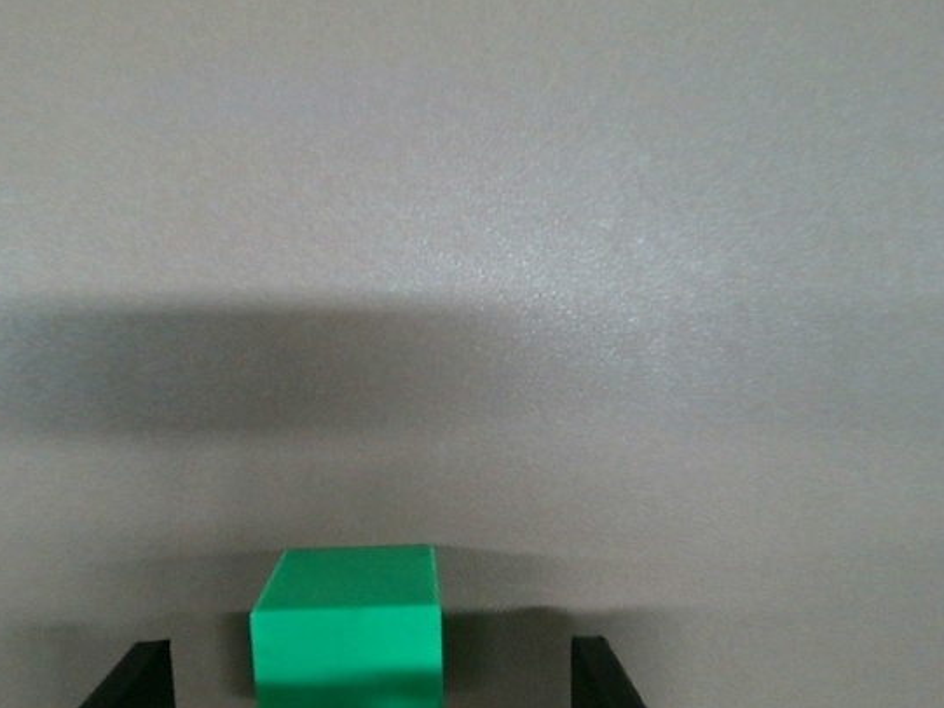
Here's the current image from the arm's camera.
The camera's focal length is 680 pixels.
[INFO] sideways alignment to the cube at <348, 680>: Left by 0.002 meters
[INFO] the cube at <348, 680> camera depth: 0.123 meters
